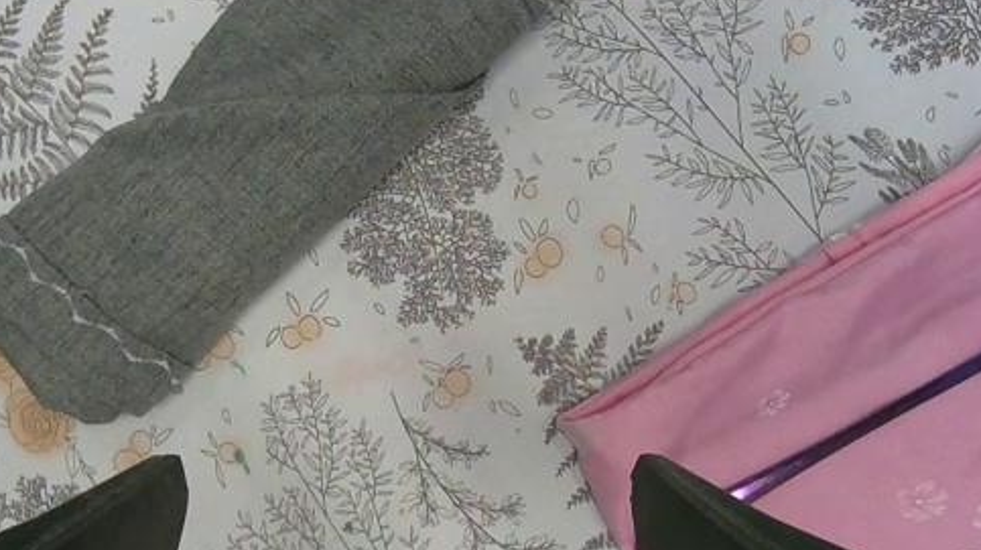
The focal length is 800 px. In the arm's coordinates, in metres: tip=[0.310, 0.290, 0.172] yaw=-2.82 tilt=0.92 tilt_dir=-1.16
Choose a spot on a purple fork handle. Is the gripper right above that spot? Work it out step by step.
Purple fork handle: pixel (937, 386)
Spot straight below the gripper: (457, 438)
Gap right in the picture ≈ 0.170 m
Gap up in the picture ≈ 0.019 m
Picture right, in the arm's axes = (cos(yaw), sin(yaw)) = (cos(-2.82), sin(-2.82)) = (-0.949, -0.316)
Picture up, in the arm's axes = (-sin(yaw), cos(yaw)) = (0.316, -0.949)
Move = gap right × picture right + gap up × picture up = 0.170 × (-0.949, -0.316) + 0.019 × (0.316, -0.949) = (-0.155, -0.072) m
New position = tip + move = (0.310, 0.290) + (-0.155, -0.072) = (0.155, 0.218) m
Length of the move = √((-0.155)² + (-0.072)²) = 0.171 m
Lined up (within 0.02 m)? 0.171 ≥ 0.02, so no
